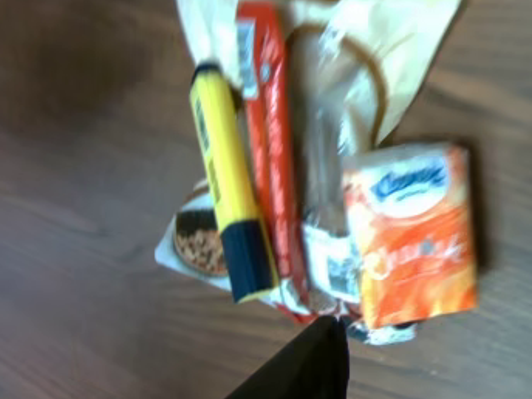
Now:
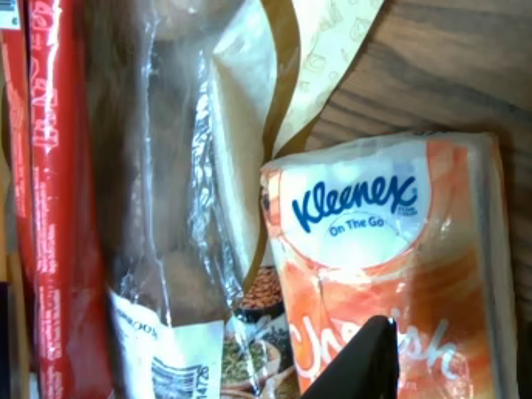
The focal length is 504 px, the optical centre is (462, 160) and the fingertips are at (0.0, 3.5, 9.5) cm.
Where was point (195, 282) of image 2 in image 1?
[341, 218]
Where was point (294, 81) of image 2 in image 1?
[385, 109]
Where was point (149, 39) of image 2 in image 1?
[316, 98]
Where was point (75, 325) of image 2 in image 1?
[290, 239]
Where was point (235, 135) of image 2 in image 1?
[357, 140]
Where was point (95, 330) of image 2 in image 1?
[296, 243]
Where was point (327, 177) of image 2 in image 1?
[390, 171]
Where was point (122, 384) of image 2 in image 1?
[308, 271]
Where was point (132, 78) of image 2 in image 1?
[307, 116]
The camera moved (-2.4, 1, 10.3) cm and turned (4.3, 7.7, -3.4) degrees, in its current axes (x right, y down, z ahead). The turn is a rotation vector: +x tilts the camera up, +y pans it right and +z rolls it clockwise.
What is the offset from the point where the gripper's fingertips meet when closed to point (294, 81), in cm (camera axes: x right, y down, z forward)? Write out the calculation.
Same point in image 1: (385, 109)
Lens distortion: small
Without the rotation = (385, 109) rotated by (-4.3, -7.7, 3.4) degrees = (317, 139)
Parallax in y = 139 - 81 = 58 px
Pixels from centre = 139 - 160 = -21 px
Depth = (focal length * move down - pixels from centre * move ahead) / parallax = (504 * 1 - (-21) * 10.3) / 58 = (504 - (-216.3)) / 58 = 720.3 / 58 = 12.4 cm
Right of the camera = (x - centre x) * depth / focal length = (294 - 462) * 12.4 / 504 = -4.1 cm
Down from the camera = (y - centre y) * depth / focal length = (81 - 160) * 12.4 / 504 = -1.9 cm
From the fingertips = (right, down, depth) - fingertips = (-4.1, -1.9, 12.4) - (0.0, 3.5, 9.5) = (-4.1, -5.4, 2.9) cm
Between the fingers? no
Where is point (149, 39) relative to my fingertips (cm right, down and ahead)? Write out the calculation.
Same point in image 1: (316, 98)
Lens distortion: small
Without the rotation = (316, 98) rotated by (-4.3, -7.7, 3.4) degrees = (244, 123)
Parallax in x = 244 - 149 = 95 px
Pixels from centre = 244 - 462 = -218 px
Depth = (focal length * move right - pixels from centre * move ahead) / parallax = (504 * (-2.4) - (-218) * 10.3) / 95 = (-1209.6 - (-2245.4)) / 95 = 1035.8 / 95 = 10.9 cm
Right of the camera = (x - centre x) * depth / focal length = (149 - 462) * 10.9 / 504 = -6.8 cm
Down from the camera = (y - centre y) * depth / focal length = (39 - 160) * 10.9 / 504 = -2.6 cm
From the fingertips = (right, down, depth) - fingertips = (-6.8, -2.6, 10.9) - (0.0, 3.5, 9.5) = (-6.8, -6.1, 1.4) cm
Between the fingers? no
